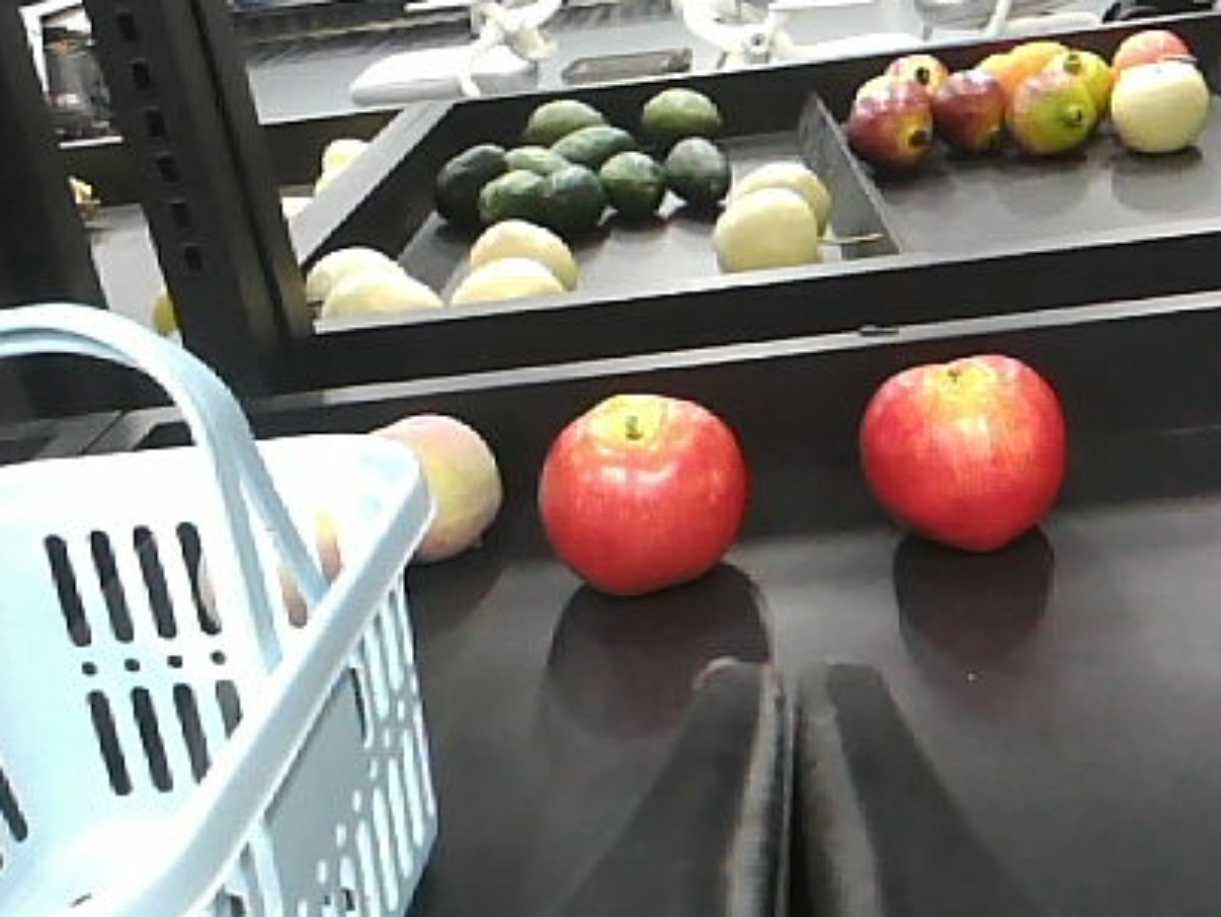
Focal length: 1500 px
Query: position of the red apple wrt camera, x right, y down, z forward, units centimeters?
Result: (8.3, 1.6, 68.8)
